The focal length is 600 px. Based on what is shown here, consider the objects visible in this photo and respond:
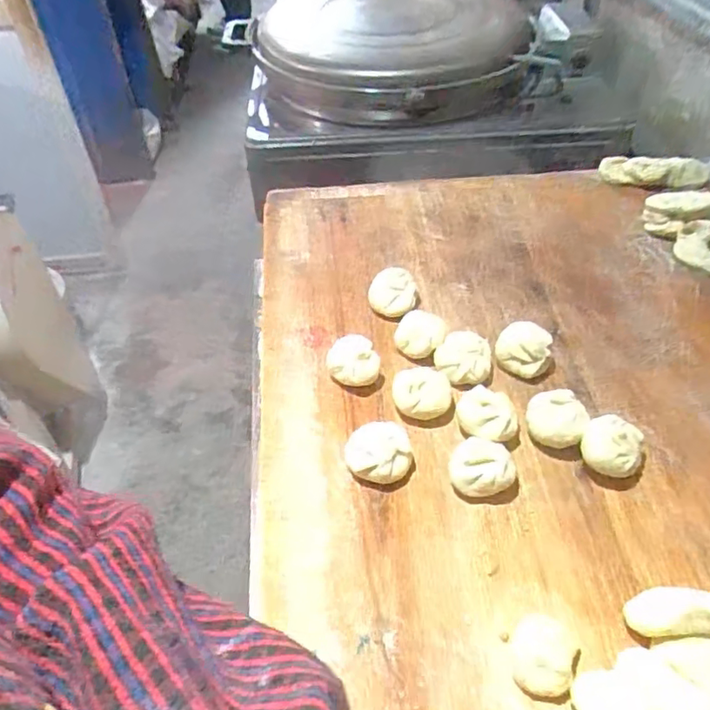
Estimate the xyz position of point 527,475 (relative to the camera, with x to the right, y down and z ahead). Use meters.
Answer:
(0.145, 0.101, 0.504)

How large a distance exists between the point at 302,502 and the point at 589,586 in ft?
0.74

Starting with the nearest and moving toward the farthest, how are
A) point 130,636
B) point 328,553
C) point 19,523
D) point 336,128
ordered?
1. point 130,636
2. point 19,523
3. point 328,553
4. point 336,128

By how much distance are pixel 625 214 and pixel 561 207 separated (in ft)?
0.25

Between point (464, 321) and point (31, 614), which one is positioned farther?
point (464, 321)

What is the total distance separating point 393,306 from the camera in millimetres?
624

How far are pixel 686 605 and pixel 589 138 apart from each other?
1.05 metres

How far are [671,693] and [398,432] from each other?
0.25 m

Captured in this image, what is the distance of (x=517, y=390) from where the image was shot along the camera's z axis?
576 mm

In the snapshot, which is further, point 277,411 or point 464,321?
point 464,321

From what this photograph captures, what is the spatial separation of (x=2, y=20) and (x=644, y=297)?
1.71m

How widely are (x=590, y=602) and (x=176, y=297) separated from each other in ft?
6.19

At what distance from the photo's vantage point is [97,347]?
6.092 ft

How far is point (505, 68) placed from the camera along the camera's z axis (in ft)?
3.77

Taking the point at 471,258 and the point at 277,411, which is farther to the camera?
the point at 471,258

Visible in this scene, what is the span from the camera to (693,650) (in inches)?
15.22

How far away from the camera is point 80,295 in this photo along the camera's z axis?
6.391ft

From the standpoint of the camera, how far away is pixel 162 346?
1.93 meters

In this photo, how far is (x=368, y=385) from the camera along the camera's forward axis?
22.38 inches

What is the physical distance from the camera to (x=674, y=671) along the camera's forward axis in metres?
0.38

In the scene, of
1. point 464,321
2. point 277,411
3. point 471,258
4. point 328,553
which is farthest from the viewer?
point 471,258

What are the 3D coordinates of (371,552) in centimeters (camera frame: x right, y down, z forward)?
(1.3, 15.3, 46.8)

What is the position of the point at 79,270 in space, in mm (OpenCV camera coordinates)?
(-973, -300, 2129)
